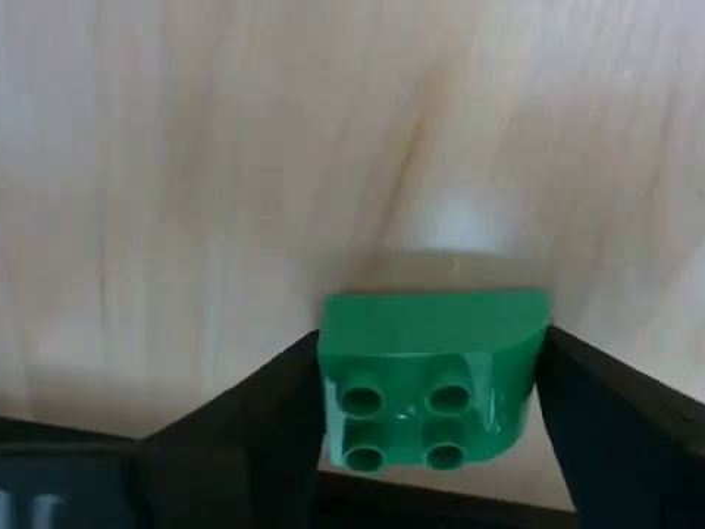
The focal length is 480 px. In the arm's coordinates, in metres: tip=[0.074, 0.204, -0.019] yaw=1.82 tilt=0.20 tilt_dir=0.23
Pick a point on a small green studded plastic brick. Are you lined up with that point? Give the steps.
Small green studded plastic brick: pixel (428, 354)
Going straight down, the gripper lands at: (423, 348)
Error right in the picture ~ -0.003 m
Error up in the picture ~ 0.022 m
Picture right, in the arm's axes = (cos(yaw), sin(yaw)) = (cos(1.82), sin(1.82)) = (-0.247, 0.969)
Picture up, in the arm's axes = (-sin(yaw), cos(yaw)) = (-0.969, -0.247)
Move = error right * picture right + error up * picture up = -0.003 * (-0.247, 0.969) + 0.022 * (-0.969, -0.247) = (-0.021, -0.008) m
Goal = tip + move = (0.074, 0.204) + (-0.021, -0.008) = (0.053, 0.196) m
Distance to move = sqrt((-0.021)**2 + (-0.008)**2) = 0.022 m
Lined up (within 0.02 m)? 0.022 >= 0.02, so no
